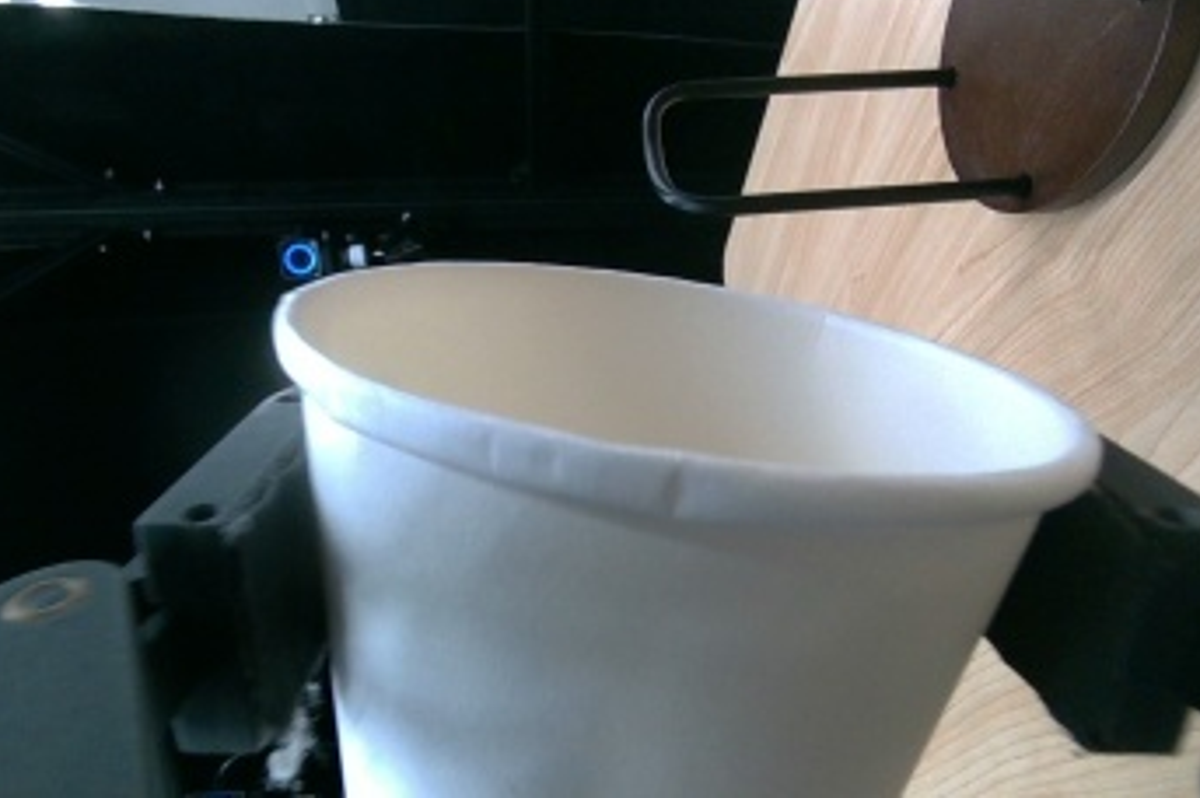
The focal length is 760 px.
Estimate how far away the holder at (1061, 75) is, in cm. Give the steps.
Real size ~ 15.2 cm
Edges: (673, 87), (1184, 87)
Size in pixels = 1184 - 673 = 511 px
Depth = focal length * real size / size in pixels = 760 * 15.2 / 511 = 22.6 cm
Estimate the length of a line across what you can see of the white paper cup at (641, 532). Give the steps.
Real size ~ 5.9 cm
Edges: (323, 532), (1030, 532)
Size in pixels = 1030 - 323 = 707 px
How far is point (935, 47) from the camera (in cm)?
31.6
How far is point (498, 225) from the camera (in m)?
1.470
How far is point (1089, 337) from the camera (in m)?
0.236
